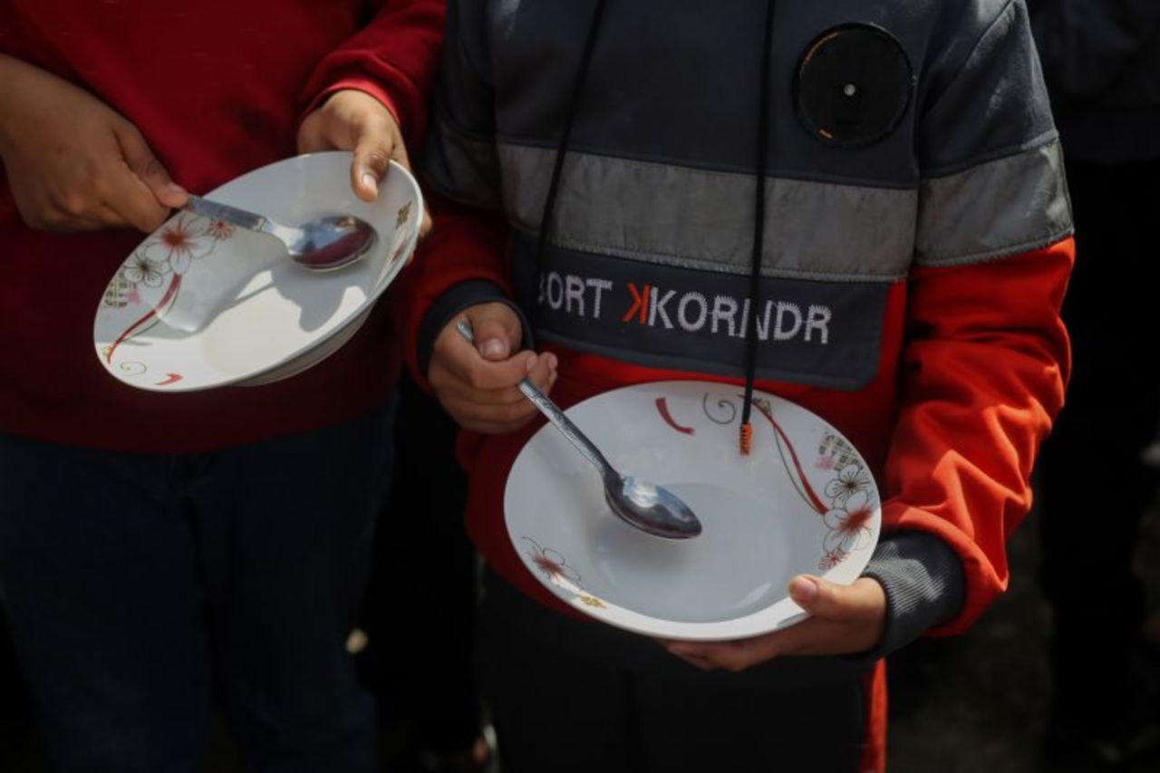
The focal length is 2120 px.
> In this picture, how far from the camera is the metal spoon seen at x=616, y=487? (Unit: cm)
124.8
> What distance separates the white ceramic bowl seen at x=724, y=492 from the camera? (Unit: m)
1.272
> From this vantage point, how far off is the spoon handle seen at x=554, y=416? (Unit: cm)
124.0
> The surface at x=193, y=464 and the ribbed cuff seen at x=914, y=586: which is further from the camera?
surface at x=193, y=464
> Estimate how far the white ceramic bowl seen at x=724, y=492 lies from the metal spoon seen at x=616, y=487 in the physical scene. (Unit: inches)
2.8
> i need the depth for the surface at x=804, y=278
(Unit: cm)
125.2
